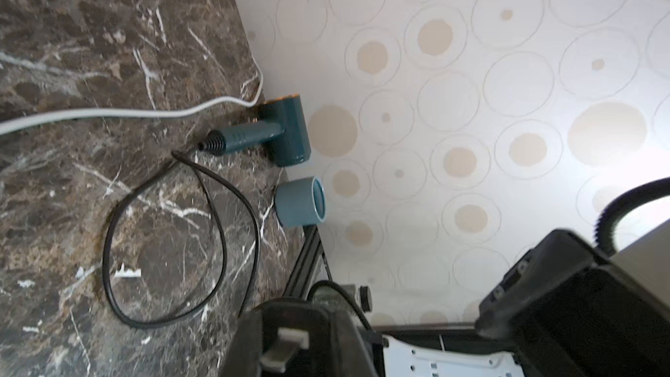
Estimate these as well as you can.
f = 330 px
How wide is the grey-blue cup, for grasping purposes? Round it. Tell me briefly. Best guess: 9 cm.
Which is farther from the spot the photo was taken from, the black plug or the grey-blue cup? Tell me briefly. The grey-blue cup.
